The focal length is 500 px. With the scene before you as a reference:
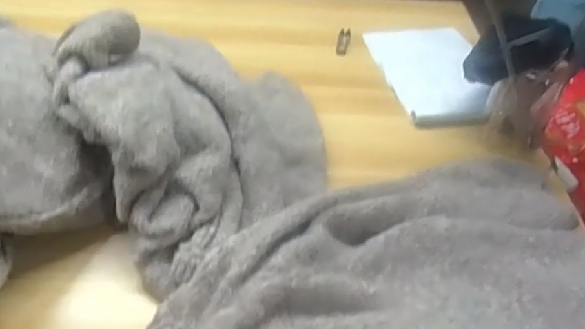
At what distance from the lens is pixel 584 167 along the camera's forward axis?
0.814m

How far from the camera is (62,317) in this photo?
0.538 m

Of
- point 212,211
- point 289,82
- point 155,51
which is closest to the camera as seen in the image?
point 212,211

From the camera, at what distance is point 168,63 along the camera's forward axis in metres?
0.673

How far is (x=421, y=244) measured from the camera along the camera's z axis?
55.7 cm

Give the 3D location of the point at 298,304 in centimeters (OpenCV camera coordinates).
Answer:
(0.6, 13.7, 49.2)

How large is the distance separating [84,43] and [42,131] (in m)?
0.117

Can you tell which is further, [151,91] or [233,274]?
[151,91]

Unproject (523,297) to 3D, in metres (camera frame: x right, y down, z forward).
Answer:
(0.235, 0.135, 0.513)

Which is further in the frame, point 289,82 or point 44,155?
point 289,82

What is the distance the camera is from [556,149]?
0.842 m

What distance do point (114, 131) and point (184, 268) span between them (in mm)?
161

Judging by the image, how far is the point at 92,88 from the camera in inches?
22.39

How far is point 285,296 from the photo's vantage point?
19.08 inches

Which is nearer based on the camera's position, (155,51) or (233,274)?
(233,274)

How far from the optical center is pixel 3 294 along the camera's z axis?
539 millimetres

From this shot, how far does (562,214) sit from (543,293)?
0.151m

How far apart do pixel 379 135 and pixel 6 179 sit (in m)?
0.531

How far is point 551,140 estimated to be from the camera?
2.832 feet

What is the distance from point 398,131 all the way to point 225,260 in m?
0.412

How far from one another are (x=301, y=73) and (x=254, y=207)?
0.423m

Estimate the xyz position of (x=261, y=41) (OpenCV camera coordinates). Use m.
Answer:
(-0.064, -0.252, 1.031)

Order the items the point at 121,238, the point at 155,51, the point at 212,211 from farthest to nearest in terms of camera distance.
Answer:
the point at 155,51, the point at 121,238, the point at 212,211
